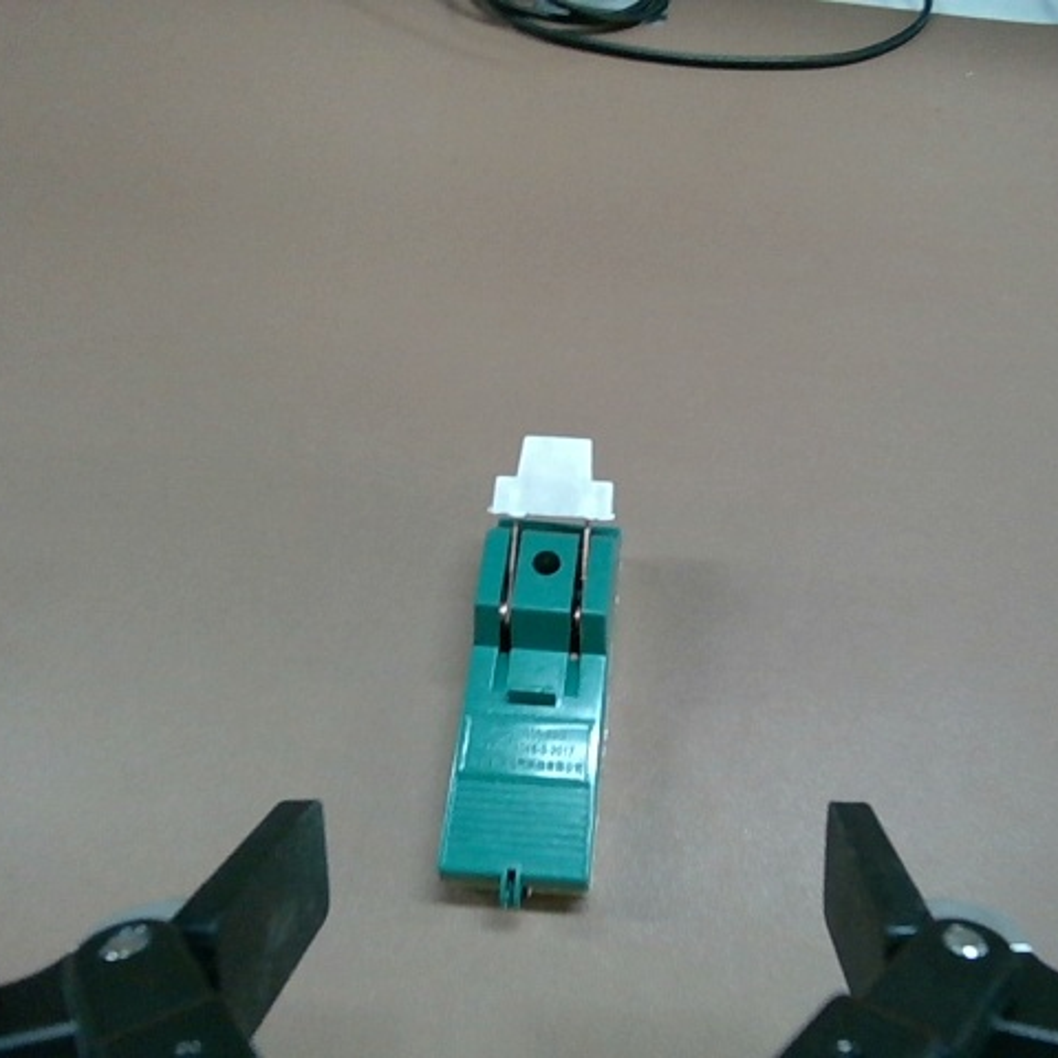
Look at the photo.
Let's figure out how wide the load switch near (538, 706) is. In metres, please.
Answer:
0.042
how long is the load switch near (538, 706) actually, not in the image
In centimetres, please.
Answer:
14.0
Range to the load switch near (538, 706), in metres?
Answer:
0.259
